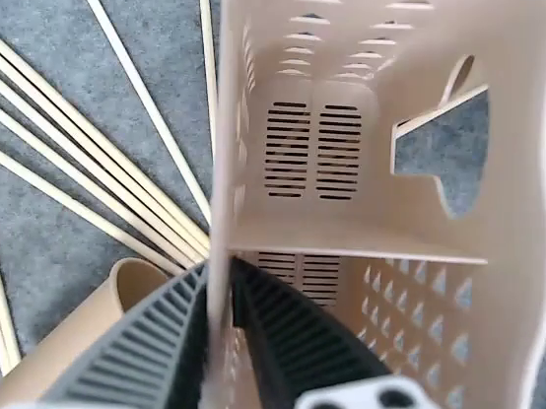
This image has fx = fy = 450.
Question: What's the camera depth reading for the spot at pixel (236, 298) in millimetres?
Answer: 120

Question: Depth to the spot at pixel (78, 25), please. [millimetres]
Answer: 232

Question: Let me know whether the spot at pixel (91, 190) is farther from the camera than 410 millimetres. Reply YES or NO.
Answer: NO.

Question: Give me the range from the camera to the spot at pixel (79, 274). [millimetres]
Answer: 250

